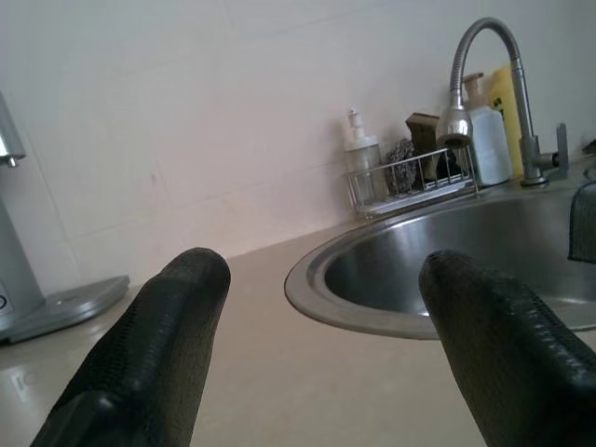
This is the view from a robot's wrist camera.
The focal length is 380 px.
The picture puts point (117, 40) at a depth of 0.616 m.
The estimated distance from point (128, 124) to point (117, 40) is 0.134 m.
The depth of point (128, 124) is 0.632 m.
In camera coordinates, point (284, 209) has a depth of 0.676 m.
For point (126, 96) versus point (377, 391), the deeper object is point (126, 96).
